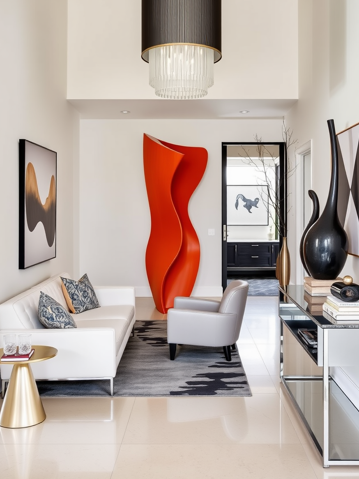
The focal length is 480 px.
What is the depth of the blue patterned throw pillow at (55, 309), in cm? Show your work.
Endpoints: (40, 292), (76, 327)
True span ≈ 37.2 cm
Span in the image = √((76 - 40)² + (327 - 292)²) = 50 px
Distance from the camera = focal length · true span / span in the image = 480 · 37.2 / 50 = 357.1 cm
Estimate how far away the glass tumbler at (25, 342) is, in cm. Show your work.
Endpoints: (24, 333), (24, 354)
True span ≈ 13.2 cm
Span in the image = 354 - 333 = 21 px
Distance from the camera = focal length · true span / span in the image = 480 · 13.2 / 21 = 301.7 cm
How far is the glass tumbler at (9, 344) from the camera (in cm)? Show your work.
Endpoints: (10, 333), (10, 355)
True span ≈ 13.8 cm
Span in the image = 355 - 333 = 22 px
Distance from the camera = focal length · true span / span in the image = 480 · 13.8 / 22 = 301.1 cm
